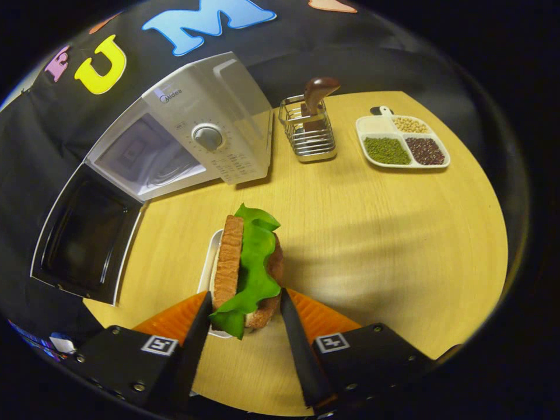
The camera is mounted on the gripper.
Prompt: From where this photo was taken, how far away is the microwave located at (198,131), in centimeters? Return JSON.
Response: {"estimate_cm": 20.9}

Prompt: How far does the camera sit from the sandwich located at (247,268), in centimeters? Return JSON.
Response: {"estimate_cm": 12.4}

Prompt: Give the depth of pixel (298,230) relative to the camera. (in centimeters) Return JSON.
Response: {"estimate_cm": 26.4}

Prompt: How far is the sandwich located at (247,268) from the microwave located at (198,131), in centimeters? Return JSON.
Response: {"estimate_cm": 20.3}

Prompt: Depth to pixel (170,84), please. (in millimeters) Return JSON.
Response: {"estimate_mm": 139}

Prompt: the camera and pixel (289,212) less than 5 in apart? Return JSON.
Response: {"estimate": false}

